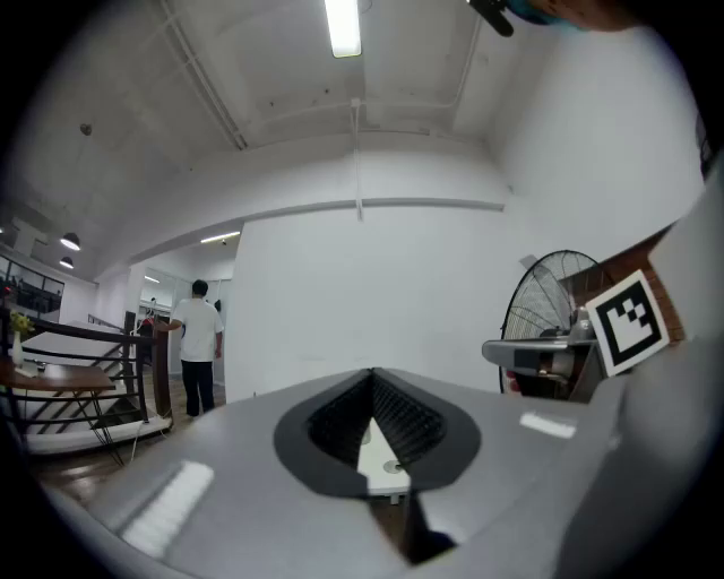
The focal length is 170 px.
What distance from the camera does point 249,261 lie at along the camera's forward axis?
115.4 centimetres

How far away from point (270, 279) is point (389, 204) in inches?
40.10

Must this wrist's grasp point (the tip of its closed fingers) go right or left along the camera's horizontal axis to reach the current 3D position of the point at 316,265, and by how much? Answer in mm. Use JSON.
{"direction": "left", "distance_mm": 321}

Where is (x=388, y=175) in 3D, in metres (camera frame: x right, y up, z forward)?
(0.201, 0.902, 1.217)

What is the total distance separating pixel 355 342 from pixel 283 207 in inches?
44.76

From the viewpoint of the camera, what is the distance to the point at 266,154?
4.819 feet

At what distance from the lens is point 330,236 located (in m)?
1.151

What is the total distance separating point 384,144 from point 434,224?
1.006m

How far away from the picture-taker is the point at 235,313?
1.049 m

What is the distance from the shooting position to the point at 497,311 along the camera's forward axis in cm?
93.0

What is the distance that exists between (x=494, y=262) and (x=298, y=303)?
1.364 meters

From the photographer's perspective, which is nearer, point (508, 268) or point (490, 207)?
point (508, 268)

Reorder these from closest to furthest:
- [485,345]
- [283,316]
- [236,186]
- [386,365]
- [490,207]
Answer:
[485,345] < [386,365] < [283,316] < [490,207] < [236,186]

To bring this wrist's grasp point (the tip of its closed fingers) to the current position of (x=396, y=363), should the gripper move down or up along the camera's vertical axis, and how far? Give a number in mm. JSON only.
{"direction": "down", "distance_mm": 373}

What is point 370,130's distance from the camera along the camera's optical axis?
1397 millimetres

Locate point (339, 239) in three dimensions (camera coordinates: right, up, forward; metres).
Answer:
(-0.162, 0.337, 1.140)

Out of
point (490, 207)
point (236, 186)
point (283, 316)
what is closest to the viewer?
point (283, 316)

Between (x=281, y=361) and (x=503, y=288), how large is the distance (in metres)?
1.526

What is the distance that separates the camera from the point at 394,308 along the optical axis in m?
0.989

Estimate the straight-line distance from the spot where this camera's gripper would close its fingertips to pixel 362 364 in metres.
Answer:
0.891

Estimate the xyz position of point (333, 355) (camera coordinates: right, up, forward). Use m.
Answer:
(-0.175, -0.392, 0.938)

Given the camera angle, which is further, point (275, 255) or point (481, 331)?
point (275, 255)

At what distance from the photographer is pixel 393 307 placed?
992 millimetres

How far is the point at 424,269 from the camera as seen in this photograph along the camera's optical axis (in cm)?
104.1

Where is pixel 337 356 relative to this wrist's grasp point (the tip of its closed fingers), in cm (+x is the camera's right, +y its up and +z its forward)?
(-15.7, -34.4, 82.6)

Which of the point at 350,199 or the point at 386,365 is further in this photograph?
the point at 350,199

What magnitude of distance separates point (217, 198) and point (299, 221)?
1.140 metres
